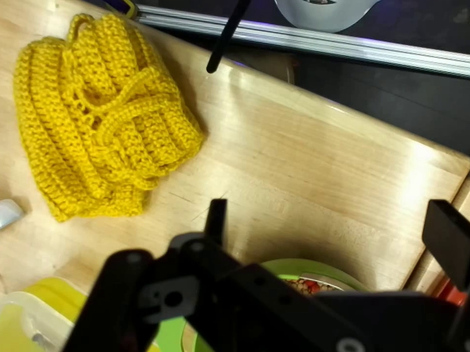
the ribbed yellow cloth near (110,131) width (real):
15 cm.
